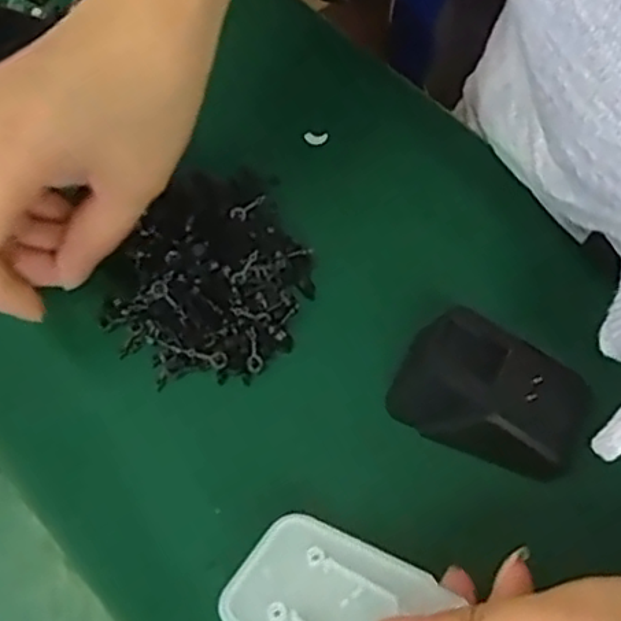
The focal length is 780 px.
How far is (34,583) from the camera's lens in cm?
26.7

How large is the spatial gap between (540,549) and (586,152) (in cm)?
14.2

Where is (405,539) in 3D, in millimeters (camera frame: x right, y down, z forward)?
(36, 86, 290)

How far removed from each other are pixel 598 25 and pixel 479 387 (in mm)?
123

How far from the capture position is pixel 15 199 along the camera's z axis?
0.26 metres

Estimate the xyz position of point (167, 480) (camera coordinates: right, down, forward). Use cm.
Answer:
(-5.8, 7.0, 31.6)

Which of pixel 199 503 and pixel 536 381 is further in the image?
pixel 199 503

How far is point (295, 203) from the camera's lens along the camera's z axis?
0.35 metres

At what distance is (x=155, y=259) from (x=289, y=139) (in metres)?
0.09

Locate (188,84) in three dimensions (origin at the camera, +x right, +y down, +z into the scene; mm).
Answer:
(-42, -78, 272)

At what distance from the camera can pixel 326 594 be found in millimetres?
232

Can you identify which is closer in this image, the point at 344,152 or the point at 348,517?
the point at 348,517

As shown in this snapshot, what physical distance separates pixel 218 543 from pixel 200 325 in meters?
0.09

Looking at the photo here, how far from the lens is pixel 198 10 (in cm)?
26.5

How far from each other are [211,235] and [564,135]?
15.4cm

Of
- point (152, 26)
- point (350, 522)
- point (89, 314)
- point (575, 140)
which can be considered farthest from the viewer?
point (89, 314)

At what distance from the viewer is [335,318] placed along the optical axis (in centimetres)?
33.6

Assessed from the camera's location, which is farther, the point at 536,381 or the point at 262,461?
the point at 262,461

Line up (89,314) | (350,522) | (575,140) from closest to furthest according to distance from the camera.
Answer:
(575,140), (350,522), (89,314)

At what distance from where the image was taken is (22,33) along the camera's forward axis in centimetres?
36.3

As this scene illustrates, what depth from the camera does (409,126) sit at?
36.7 centimetres

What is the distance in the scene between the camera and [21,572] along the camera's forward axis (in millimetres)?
269
